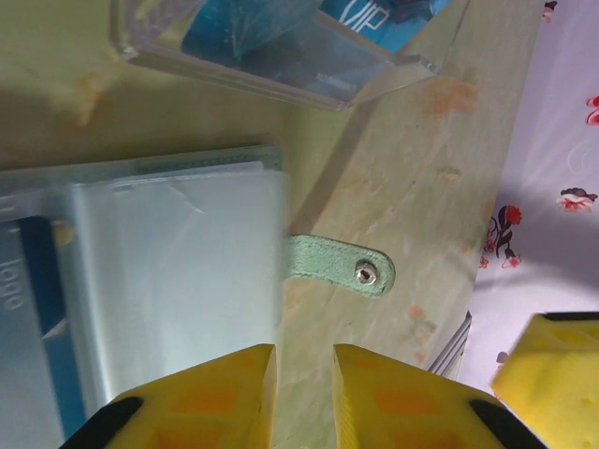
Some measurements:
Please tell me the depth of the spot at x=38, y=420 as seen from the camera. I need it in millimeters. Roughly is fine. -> 91 mm.
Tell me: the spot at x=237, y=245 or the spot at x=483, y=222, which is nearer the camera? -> The spot at x=237, y=245.
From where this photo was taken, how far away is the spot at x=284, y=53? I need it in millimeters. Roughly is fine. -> 113 mm.
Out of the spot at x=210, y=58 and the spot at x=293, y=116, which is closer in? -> The spot at x=210, y=58.
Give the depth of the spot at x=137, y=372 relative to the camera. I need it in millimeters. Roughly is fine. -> 110 mm.
